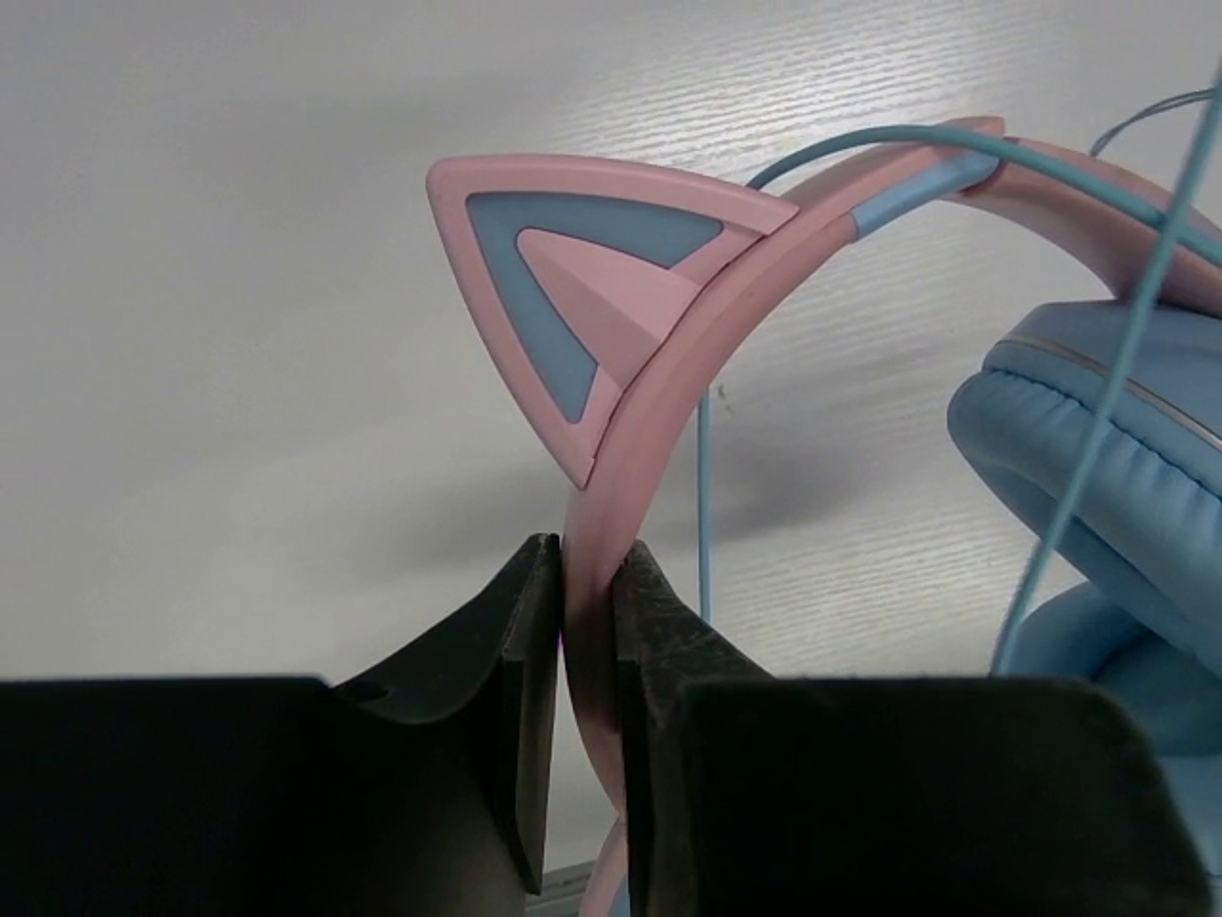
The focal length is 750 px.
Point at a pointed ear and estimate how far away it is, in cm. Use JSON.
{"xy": [583, 256], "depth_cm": 10.9}
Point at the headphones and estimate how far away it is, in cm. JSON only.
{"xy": [613, 277], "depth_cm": 11.0}
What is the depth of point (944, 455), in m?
0.320
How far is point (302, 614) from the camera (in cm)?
31.9
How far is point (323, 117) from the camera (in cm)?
29.3
